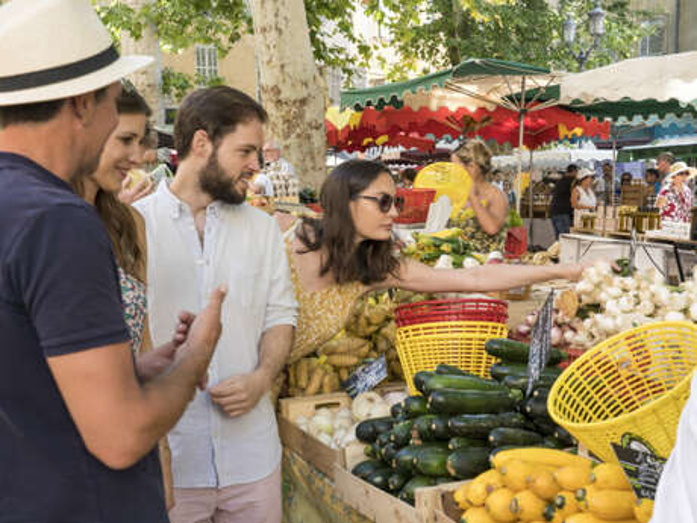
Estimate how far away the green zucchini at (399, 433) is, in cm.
264.5
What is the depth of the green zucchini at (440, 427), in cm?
251.4
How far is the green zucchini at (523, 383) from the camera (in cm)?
250.6
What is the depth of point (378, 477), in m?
2.545
